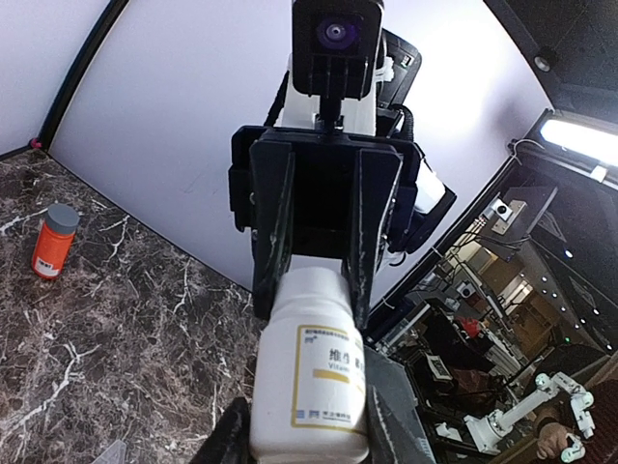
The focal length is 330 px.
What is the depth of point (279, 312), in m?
0.101
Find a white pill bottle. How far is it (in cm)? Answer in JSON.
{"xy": [307, 410], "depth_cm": 7.3}
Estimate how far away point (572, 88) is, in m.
2.060
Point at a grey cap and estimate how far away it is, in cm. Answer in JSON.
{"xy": [61, 217], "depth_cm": 37.4}
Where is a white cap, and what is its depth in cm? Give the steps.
Pixel: (316, 284)
Endpoints: (277, 291), (349, 291)
Size in pixels = 349 − 277 = 72 px
Actual size ≈ 2.4 cm
Depth = focal length × actual size / size in pixels = 330 × 2.4 / 72 = 11.0 cm
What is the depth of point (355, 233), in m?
0.127
